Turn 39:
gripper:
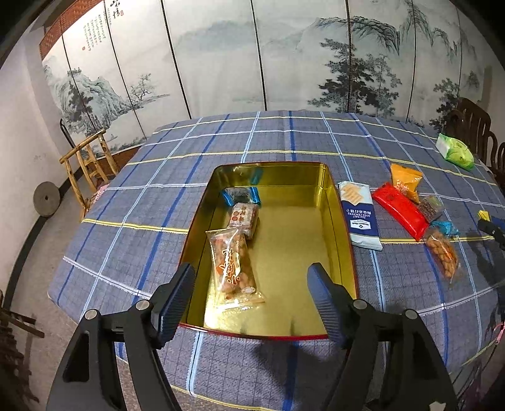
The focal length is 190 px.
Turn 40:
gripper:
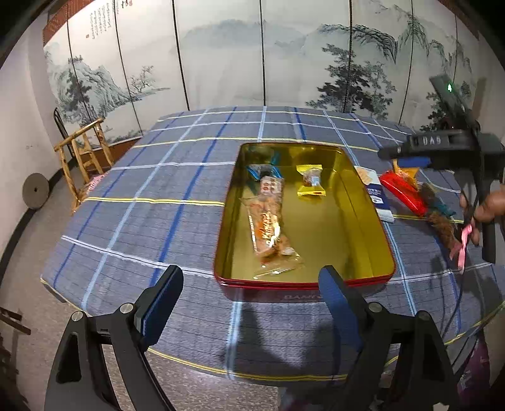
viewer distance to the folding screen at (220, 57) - 0.837 m
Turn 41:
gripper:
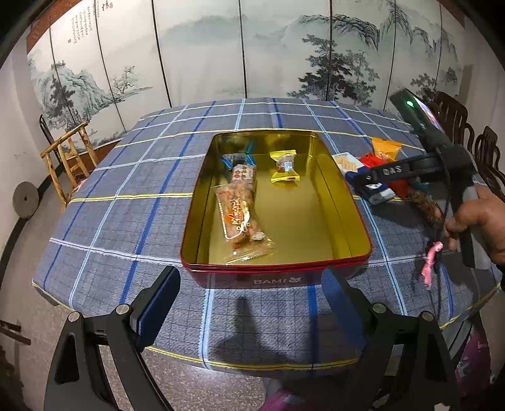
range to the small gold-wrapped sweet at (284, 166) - 0.278 m
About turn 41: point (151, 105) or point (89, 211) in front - Point (89, 211)
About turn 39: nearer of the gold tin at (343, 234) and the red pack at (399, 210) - The gold tin
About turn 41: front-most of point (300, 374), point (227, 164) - Point (300, 374)
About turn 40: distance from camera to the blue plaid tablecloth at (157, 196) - 0.309 m
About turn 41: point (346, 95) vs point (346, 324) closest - Point (346, 324)
